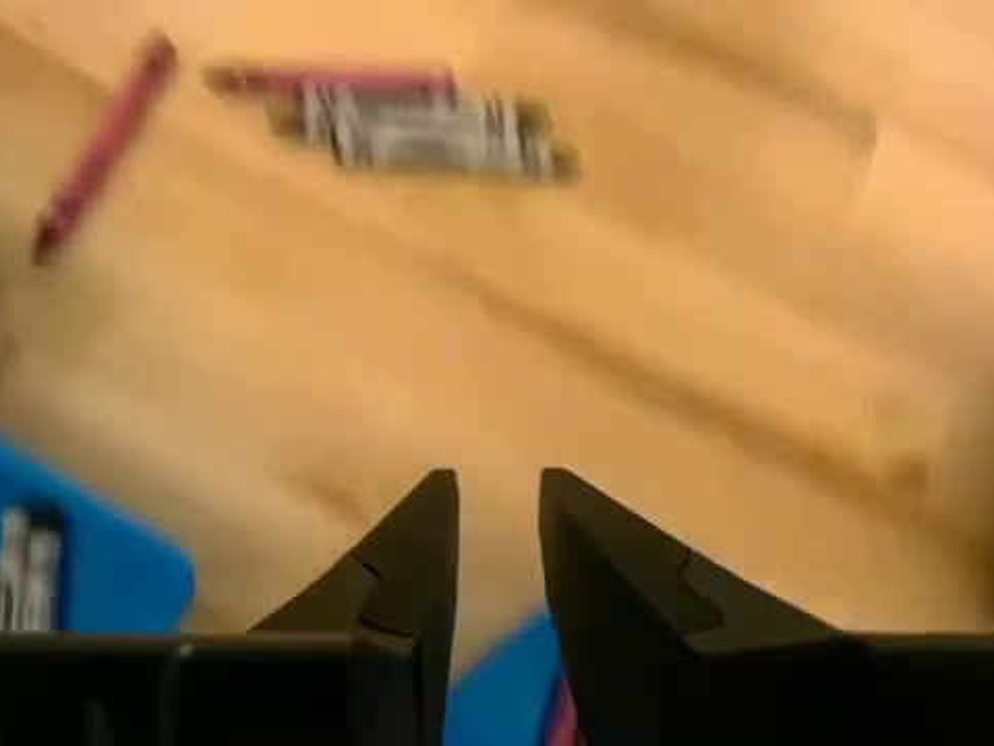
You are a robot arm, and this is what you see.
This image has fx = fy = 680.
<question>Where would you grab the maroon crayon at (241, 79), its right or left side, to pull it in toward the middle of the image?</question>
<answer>Right.</answer>
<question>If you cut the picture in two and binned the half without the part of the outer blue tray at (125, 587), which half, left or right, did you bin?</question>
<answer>Right.</answer>
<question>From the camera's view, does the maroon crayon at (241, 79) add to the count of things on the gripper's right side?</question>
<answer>No.</answer>
